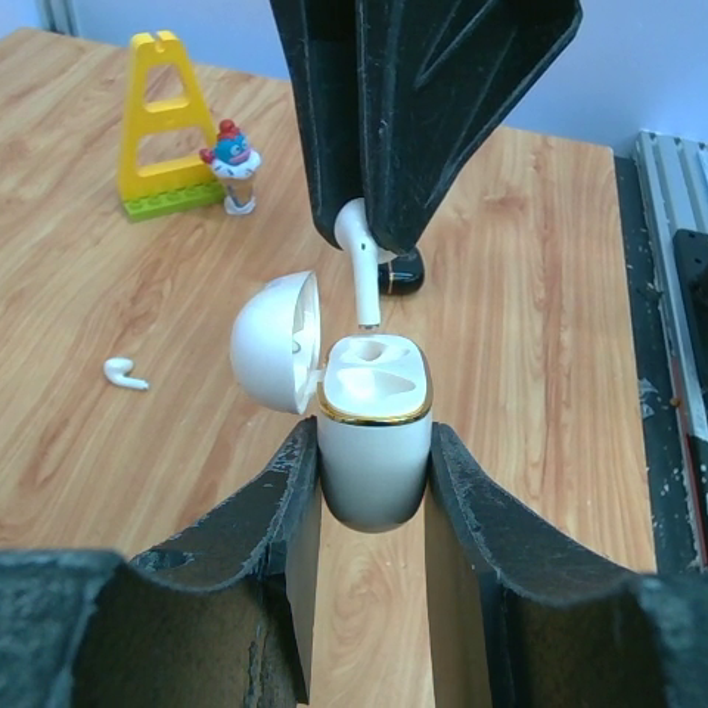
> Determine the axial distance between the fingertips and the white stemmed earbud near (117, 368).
Approximately 17.3 centimetres.
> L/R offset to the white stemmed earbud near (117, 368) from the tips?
Left by 17.1 centimetres.
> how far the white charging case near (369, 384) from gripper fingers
Approximately 3.4 centimetres.
